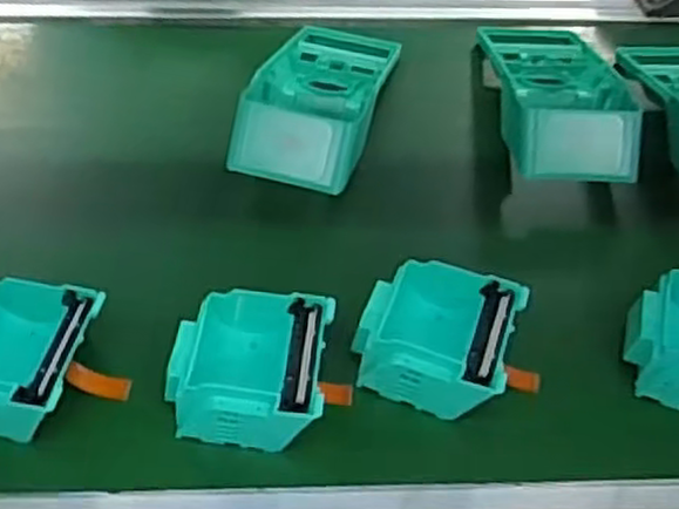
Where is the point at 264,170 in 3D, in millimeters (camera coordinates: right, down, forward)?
(-48, -54, 539)

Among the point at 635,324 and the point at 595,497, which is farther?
the point at 635,324

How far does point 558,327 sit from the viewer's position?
50.3 centimetres

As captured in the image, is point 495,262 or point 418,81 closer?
point 495,262

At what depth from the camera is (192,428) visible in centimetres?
43.6

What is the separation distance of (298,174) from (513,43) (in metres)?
0.227

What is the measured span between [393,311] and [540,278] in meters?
0.108

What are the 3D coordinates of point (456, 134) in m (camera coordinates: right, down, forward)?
(0.084, -0.086, 0.609)

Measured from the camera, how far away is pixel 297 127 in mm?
533

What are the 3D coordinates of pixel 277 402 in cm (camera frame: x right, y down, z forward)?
(-3.0, 7.1, 41.6)

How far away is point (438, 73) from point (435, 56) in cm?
1.9

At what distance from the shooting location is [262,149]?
536mm

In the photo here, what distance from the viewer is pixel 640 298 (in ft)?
1.624

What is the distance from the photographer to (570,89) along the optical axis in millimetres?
617

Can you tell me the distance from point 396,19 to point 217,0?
0.151 meters

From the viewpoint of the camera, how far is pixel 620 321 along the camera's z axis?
0.498m

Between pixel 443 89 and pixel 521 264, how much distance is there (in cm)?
17.1

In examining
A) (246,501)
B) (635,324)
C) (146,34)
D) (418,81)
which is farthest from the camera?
(146,34)

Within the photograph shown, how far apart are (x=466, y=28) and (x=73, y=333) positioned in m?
0.408

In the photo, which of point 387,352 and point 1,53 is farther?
point 1,53

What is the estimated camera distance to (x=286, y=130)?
1.753 feet

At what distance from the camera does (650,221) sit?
58.3 centimetres

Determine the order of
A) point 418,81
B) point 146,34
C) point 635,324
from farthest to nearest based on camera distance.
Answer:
point 146,34 → point 418,81 → point 635,324
